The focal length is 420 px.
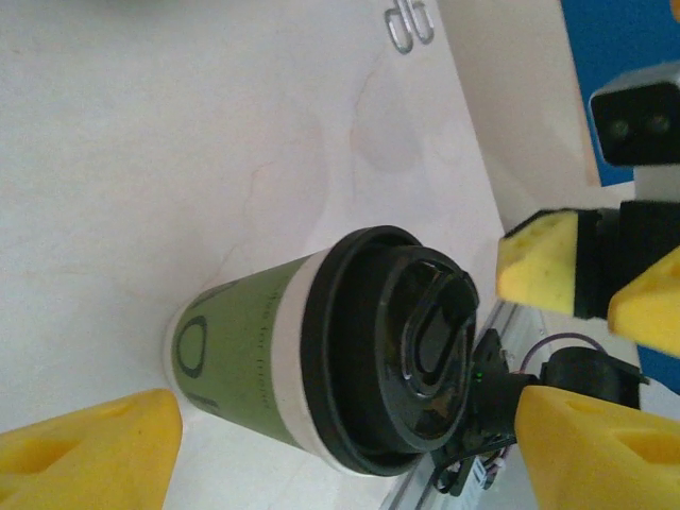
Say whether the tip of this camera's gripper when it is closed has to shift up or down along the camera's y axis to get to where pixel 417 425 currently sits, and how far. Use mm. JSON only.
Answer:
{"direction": "down", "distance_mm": 19}

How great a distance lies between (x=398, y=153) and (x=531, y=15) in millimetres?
322

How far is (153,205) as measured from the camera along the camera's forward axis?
21.2 cm

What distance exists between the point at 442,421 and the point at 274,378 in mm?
60

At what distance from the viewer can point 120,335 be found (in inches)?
7.53

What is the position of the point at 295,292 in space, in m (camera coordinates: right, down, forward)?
(-0.015, 0.013, 0.139)

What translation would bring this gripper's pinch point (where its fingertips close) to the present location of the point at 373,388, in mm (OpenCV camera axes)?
(8, 3, 26)

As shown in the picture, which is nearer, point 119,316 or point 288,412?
point 288,412

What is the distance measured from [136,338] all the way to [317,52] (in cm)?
25.5

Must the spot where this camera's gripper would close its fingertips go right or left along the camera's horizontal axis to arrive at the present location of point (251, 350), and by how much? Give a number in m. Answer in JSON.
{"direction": "left", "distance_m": 0.033}

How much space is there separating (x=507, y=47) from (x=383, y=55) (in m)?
0.266

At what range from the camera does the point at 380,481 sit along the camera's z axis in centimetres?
32.0

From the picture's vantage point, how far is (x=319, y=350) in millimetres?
124

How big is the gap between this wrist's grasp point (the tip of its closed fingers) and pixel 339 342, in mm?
34

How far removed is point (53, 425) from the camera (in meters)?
0.074

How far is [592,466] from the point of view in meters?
0.067

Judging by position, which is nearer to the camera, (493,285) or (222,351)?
(222,351)

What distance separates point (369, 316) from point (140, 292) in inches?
5.13

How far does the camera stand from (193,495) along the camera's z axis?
0.207m

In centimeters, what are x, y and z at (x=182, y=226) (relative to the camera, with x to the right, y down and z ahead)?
(-8.5, -1.5, 22.3)

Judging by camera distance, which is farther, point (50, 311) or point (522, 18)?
point (522, 18)

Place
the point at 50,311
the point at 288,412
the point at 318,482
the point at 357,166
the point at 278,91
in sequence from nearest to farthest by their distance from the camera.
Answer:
the point at 288,412
the point at 50,311
the point at 318,482
the point at 278,91
the point at 357,166

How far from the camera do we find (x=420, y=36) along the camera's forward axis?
485mm

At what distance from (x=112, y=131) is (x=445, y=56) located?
0.463m

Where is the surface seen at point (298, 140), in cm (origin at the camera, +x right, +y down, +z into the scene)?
(-3.1, -8.2, 30.2)

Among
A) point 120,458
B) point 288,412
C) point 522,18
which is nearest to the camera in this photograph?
point 120,458

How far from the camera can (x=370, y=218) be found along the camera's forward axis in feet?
1.174
